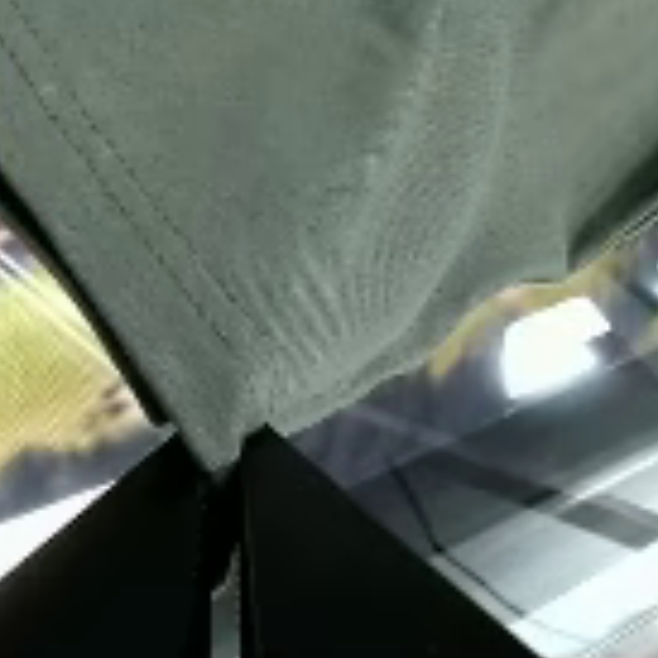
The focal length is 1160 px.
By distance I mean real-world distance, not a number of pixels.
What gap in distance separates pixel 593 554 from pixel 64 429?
9.53 inches

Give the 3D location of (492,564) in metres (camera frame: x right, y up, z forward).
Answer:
(0.052, -0.076, 0.382)

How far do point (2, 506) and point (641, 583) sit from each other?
29.0 centimetres

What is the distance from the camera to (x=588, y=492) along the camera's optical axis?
403mm

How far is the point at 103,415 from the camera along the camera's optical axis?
24.4cm

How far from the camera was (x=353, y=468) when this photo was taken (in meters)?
0.309

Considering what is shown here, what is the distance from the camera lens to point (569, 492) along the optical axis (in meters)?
0.394

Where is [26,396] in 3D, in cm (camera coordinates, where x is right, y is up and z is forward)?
(-6.1, -1.4, 23.0)

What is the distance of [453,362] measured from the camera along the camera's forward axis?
0.318 m

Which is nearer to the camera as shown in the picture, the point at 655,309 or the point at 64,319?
the point at 64,319

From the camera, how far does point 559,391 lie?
0.359 metres

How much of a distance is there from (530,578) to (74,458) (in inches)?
8.11

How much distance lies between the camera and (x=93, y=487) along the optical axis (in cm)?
25.1

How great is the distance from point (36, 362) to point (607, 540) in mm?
261

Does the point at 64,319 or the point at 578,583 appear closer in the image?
the point at 64,319

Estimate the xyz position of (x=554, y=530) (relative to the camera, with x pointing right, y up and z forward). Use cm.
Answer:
(7.5, -6.7, 39.9)

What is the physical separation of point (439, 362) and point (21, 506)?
123 mm

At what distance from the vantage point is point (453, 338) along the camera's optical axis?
0.313m

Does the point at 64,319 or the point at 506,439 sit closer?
the point at 64,319

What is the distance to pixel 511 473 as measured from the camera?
365 millimetres

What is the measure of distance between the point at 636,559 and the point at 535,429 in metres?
0.110
